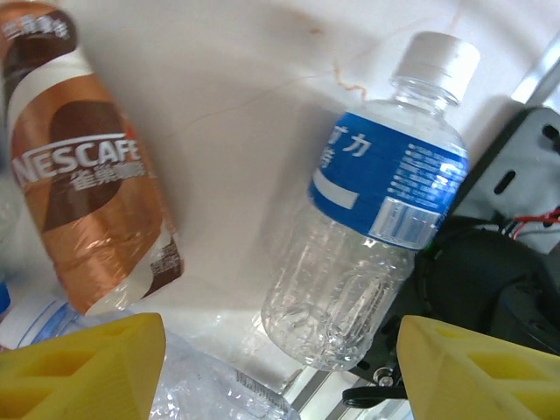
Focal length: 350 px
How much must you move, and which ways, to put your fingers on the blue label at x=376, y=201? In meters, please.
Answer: right: 0.038; up: 0.012; forward: 0.059
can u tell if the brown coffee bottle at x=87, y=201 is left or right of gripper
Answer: left
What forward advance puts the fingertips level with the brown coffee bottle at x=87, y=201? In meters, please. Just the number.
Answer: 0.061
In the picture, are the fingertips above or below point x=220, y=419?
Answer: above
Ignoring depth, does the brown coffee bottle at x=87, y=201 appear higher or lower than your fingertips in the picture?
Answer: higher
